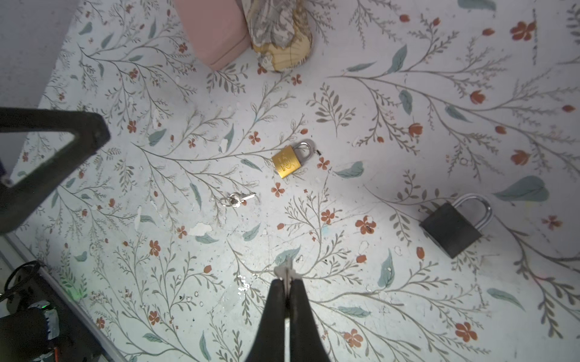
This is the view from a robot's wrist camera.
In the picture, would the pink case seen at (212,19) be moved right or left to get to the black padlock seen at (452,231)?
Right
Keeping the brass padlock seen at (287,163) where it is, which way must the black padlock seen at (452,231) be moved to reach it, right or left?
Left
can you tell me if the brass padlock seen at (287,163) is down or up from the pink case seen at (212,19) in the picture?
Down
